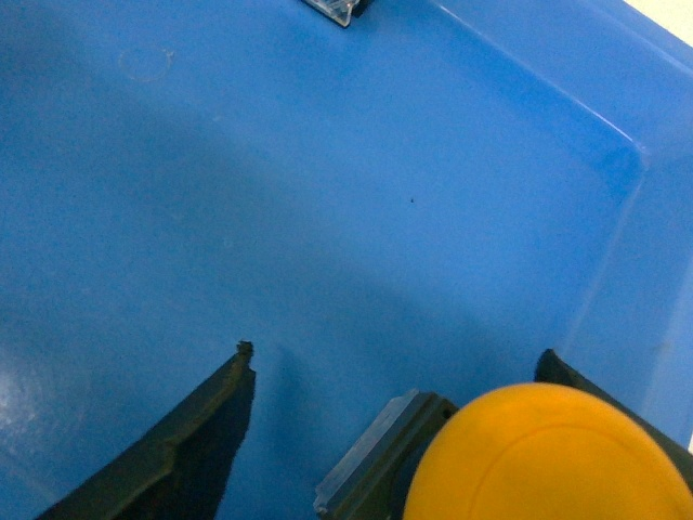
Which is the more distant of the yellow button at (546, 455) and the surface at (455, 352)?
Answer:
The surface at (455, 352)
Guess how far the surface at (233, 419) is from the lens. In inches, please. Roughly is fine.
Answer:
3 inches
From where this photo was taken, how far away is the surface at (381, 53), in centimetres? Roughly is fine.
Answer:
17 centimetres
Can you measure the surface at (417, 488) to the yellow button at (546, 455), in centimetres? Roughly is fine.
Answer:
2 centimetres
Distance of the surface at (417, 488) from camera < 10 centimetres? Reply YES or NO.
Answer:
YES
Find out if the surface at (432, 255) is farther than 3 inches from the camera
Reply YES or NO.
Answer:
YES
